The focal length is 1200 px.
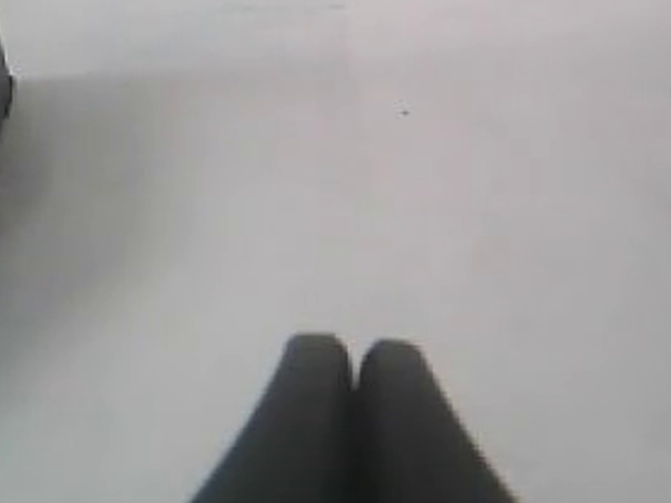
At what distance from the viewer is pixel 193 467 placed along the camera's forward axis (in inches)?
9.35

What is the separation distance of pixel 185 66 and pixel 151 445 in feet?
0.487

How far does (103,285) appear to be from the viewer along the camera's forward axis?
283mm

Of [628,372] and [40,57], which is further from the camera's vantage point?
[40,57]

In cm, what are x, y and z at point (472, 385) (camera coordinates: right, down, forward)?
(2.8, 2.7, 24.6)

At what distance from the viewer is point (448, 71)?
342 millimetres

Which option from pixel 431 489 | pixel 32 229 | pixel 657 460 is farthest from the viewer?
pixel 32 229

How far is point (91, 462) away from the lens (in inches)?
9.51

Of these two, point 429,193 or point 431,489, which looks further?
point 429,193

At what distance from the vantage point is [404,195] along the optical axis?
0.977ft

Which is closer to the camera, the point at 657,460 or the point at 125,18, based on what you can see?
the point at 657,460

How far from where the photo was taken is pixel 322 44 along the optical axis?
14.21 inches

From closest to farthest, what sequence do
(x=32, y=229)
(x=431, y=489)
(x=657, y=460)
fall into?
(x=431, y=489) → (x=657, y=460) → (x=32, y=229)

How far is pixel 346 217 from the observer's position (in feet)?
0.962

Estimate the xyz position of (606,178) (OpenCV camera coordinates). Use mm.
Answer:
(67, -18, 295)

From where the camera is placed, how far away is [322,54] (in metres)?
0.356

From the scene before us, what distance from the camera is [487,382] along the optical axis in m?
0.247

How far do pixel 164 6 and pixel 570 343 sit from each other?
20.0 centimetres

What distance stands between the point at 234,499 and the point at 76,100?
27.8cm

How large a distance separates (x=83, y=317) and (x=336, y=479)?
18.9cm

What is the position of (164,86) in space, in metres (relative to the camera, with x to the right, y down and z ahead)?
(-0.051, -0.049, 0.350)

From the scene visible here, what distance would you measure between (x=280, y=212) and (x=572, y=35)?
4.49 inches

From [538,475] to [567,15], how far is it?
0.582 feet
